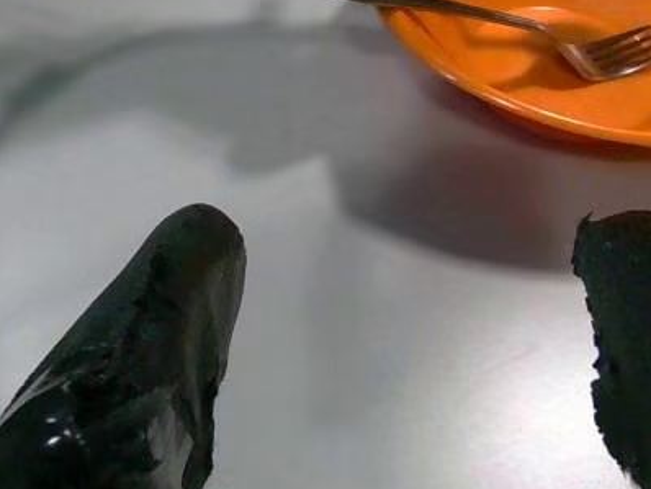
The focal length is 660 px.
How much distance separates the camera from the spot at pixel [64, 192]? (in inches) 10.0 inches
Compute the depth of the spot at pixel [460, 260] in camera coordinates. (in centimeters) 23.4 centimeters
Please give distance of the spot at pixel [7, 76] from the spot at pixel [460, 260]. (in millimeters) 211 millimeters
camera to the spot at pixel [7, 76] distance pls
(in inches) 11.5 inches
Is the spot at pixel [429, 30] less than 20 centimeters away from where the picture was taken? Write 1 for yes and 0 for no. 0
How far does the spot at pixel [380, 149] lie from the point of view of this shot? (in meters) 0.263 meters
